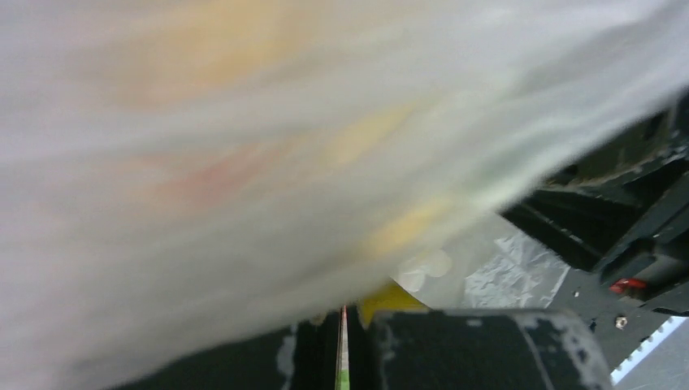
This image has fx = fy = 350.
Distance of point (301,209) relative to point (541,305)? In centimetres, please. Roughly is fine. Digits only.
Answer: 18
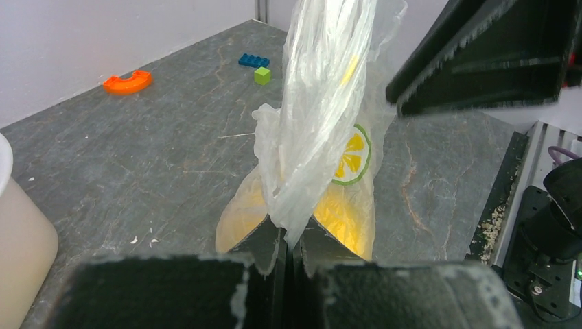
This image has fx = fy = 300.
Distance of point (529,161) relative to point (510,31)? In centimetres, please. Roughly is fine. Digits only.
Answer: 47
